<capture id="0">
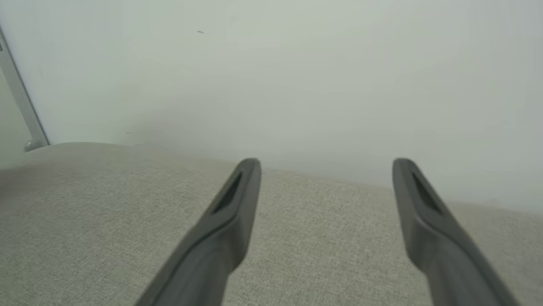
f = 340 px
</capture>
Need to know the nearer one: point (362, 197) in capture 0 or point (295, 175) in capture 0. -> point (362, 197) in capture 0
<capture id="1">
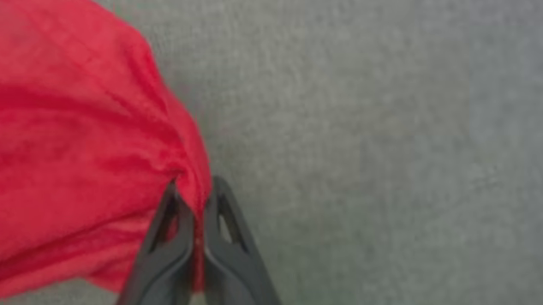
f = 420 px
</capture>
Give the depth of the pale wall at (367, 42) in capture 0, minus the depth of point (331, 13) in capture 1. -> 11.9 in
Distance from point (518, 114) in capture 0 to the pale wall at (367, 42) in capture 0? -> ~9.2 in
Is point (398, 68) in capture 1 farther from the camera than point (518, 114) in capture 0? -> no
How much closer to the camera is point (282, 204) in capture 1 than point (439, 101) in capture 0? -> 12.2 in
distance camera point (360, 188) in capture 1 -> ~5.9 in
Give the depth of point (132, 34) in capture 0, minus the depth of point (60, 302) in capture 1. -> 21.8 in
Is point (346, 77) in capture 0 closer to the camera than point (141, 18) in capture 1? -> no
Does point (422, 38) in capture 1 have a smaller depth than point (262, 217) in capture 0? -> yes
